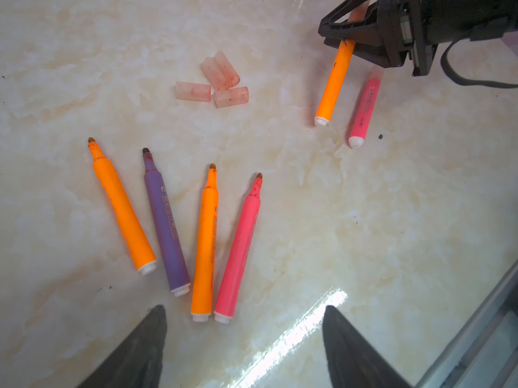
If the image is split into two equal columns numbered 0 and 1 from the left, which holds the purple pen at pixel (165, 221), column 1 or column 0?
[a] column 1
[b] column 0
Answer:
[b] column 0
If the purple pen at pixel (165, 221) were removed, would the number of items to the left of the gripper, from the camera's view, go down?
[a] no
[b] yes
Answer:
[b] yes
